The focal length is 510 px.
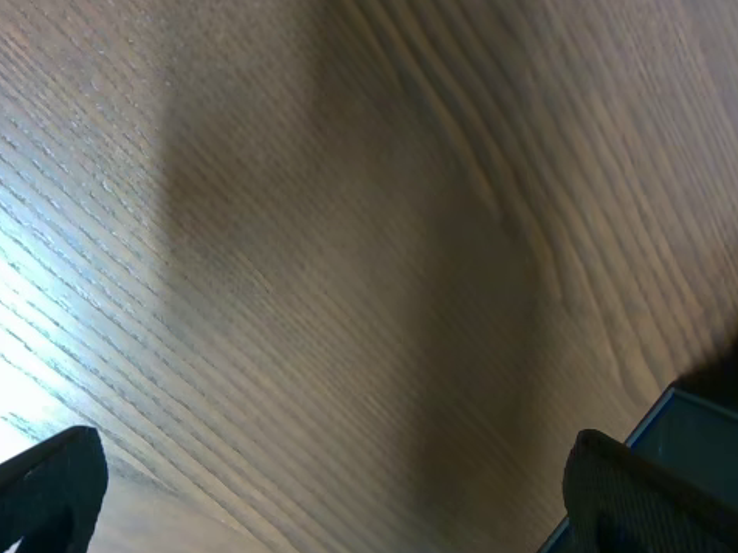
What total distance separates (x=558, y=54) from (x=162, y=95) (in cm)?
17.4

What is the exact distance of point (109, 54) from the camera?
16.0 centimetres

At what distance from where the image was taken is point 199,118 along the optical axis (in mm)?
175

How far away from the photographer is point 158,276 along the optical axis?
7.13 inches

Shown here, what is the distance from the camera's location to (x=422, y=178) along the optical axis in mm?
218

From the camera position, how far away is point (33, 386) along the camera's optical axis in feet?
0.560

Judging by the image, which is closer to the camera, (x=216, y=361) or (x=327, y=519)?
(x=216, y=361)

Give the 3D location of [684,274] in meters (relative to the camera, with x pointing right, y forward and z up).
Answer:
(0.180, 0.300, 0.001)

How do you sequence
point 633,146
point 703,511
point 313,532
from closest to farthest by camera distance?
point 703,511, point 313,532, point 633,146

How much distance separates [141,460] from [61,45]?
15.3cm

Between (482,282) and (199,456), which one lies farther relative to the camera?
(482,282)

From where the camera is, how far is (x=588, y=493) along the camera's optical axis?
0.296 feet

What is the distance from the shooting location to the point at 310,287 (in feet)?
0.679

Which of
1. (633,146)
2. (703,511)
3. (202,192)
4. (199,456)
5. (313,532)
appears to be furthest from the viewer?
(633,146)

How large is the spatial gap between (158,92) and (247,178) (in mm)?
42

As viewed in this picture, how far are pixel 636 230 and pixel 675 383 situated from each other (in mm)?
109

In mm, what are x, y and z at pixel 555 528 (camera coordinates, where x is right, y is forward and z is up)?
(109, 304, -149)

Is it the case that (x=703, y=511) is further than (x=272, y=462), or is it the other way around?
(x=272, y=462)

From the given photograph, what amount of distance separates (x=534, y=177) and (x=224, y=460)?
0.189 metres

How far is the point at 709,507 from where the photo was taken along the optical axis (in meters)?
0.067

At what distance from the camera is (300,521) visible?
23.0 cm

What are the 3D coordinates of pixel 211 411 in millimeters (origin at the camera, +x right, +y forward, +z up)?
(-64, 201, -55)

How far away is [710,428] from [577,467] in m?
0.250
